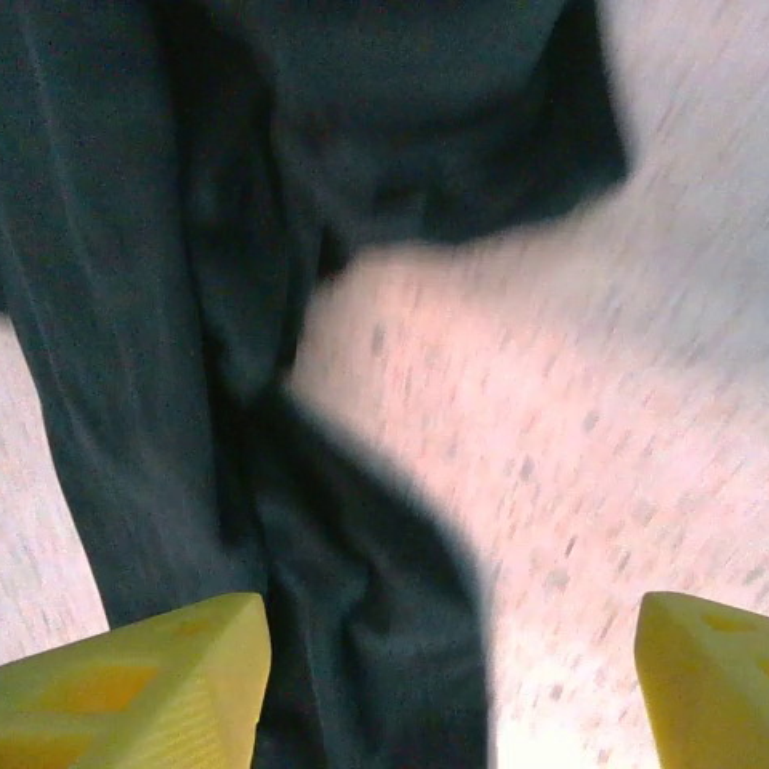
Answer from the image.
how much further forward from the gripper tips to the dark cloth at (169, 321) 0.11 m
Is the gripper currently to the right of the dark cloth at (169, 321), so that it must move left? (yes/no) yes
